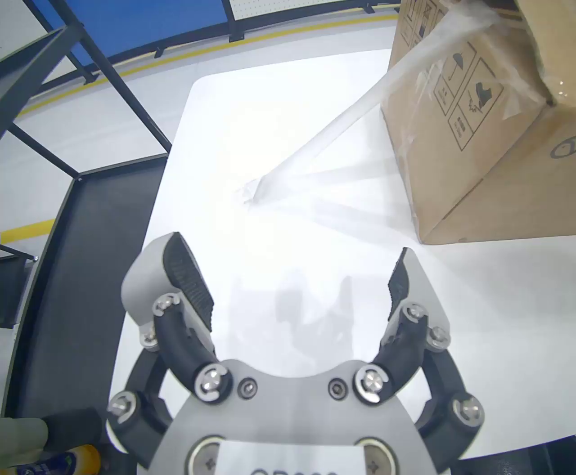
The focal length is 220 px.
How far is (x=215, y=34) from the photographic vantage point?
1.809 m

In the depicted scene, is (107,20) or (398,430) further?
(107,20)

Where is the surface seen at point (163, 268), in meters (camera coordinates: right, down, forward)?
(-0.054, 0.013, 0.087)

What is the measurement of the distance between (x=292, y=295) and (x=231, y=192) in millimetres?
164

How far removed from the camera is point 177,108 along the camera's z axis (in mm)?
1471

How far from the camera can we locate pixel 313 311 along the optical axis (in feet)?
0.701

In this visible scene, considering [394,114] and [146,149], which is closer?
[394,114]

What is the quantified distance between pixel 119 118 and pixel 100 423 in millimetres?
1902

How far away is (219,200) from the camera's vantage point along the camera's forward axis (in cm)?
28.9

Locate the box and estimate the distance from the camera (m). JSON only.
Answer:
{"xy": [486, 134], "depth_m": 0.123}

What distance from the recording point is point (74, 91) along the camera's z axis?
1.813 m

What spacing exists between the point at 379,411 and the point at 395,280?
0.067 metres

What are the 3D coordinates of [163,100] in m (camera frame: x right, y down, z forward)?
(-0.971, -1.027, 1.544)

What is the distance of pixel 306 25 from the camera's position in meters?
1.734

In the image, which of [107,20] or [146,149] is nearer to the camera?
[146,149]

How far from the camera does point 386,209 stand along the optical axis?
250 millimetres

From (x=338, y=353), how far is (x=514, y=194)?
0.618 feet

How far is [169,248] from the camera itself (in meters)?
0.096
